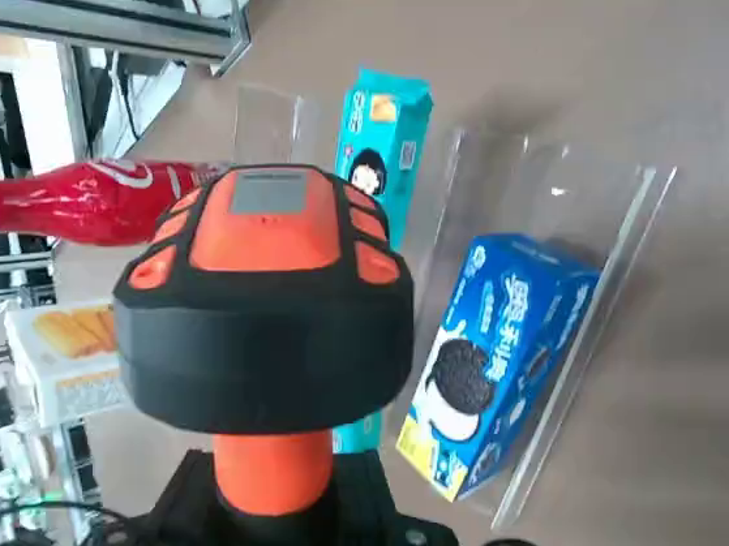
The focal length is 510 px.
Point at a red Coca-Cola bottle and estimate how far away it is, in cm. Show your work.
Position in the image: (101, 203)
Edges: (81, 163), (81, 243)
Size in the image = 243 - 163 = 80 px
Actual size ≈ 4.5 cm
Distance = focal length × actual size / size in the image = 510 × 4.5 / 80 = 28.7 cm
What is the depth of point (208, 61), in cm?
61.4
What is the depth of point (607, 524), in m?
0.357
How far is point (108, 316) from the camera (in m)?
0.364
